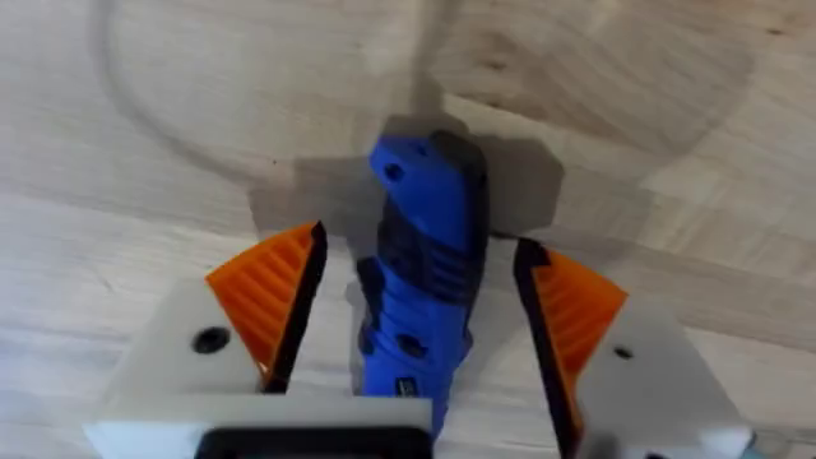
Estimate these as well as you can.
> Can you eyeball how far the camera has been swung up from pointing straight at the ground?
37°
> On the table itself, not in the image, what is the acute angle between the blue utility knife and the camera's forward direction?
6°
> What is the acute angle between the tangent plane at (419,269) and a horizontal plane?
19°
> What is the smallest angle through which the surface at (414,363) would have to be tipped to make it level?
27°
